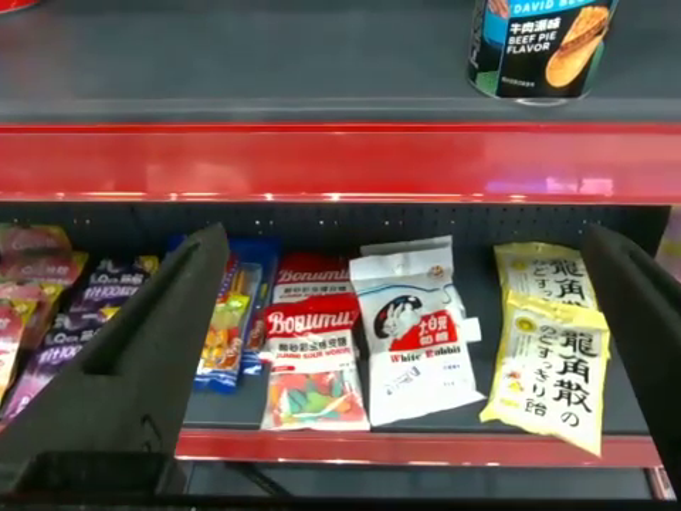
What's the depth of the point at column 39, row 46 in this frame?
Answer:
0.321 metres
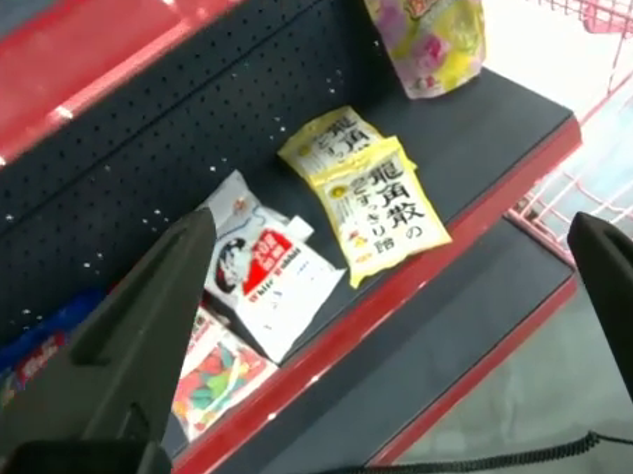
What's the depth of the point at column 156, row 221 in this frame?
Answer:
0.686 metres
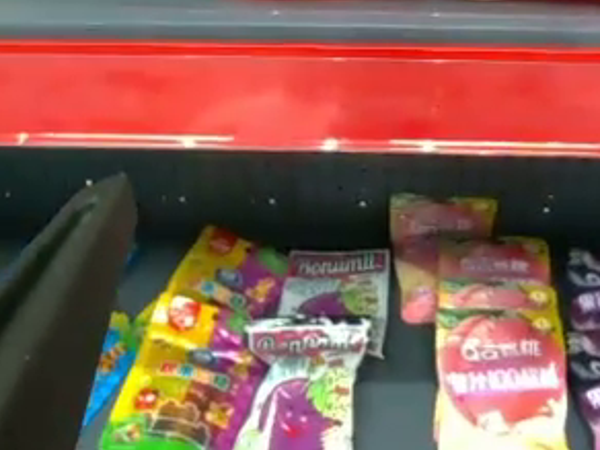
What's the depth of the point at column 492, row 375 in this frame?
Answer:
0.566 metres
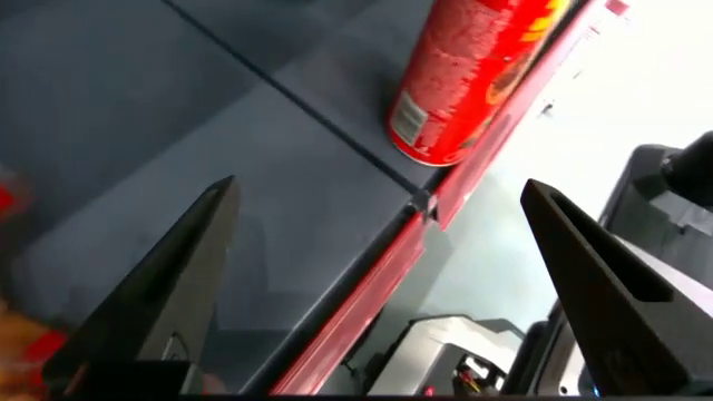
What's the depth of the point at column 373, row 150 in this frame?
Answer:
0.254 metres
